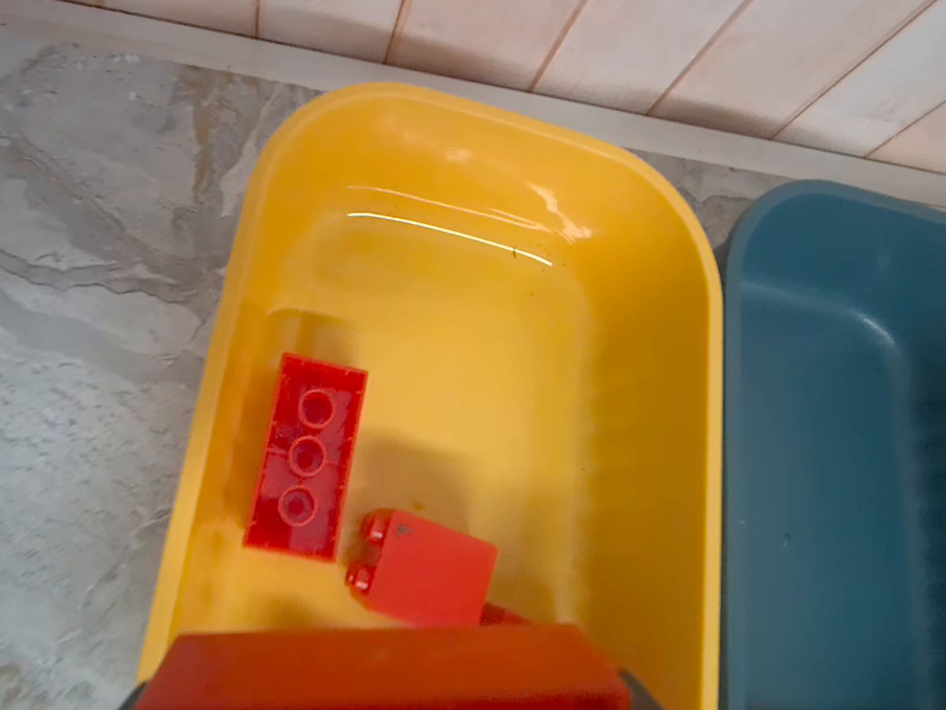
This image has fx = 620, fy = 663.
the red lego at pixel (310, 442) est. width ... 30 mm.
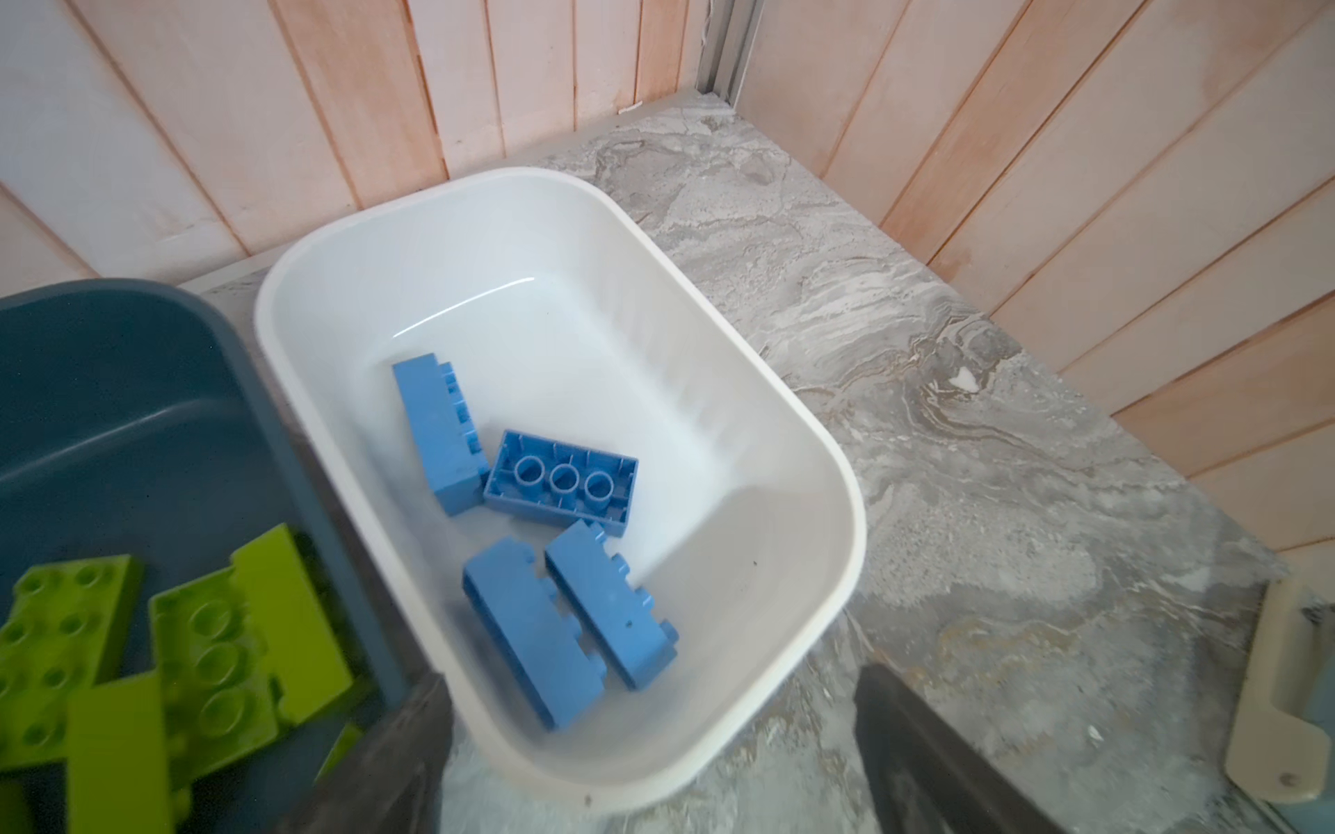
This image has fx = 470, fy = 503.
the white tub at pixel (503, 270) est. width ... 158 mm.
